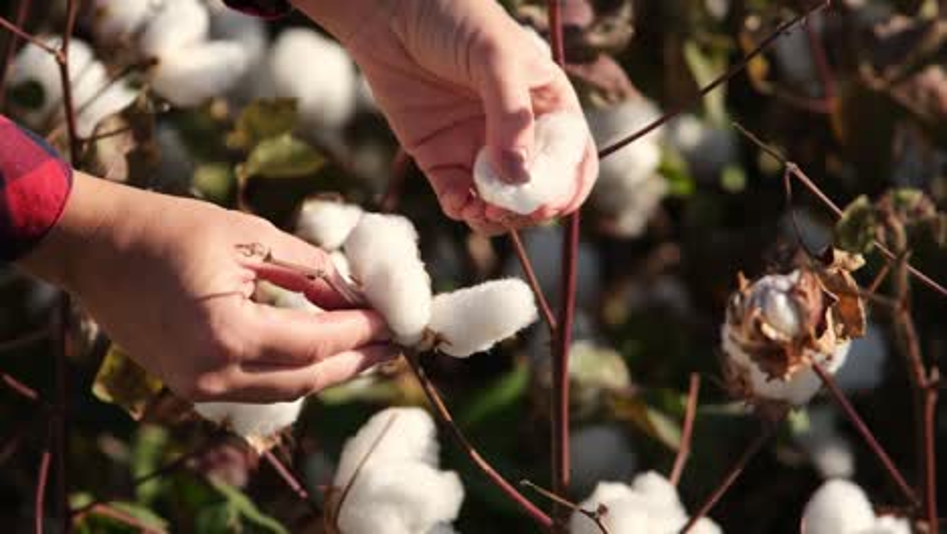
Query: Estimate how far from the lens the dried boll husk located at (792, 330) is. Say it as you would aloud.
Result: nine hundred eighty-four millimetres
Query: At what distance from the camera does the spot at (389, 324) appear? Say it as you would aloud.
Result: one thousand thirty-seven millimetres
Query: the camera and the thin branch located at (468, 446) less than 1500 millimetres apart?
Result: yes
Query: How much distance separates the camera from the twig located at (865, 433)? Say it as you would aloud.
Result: one thousand fifty-four millimetres
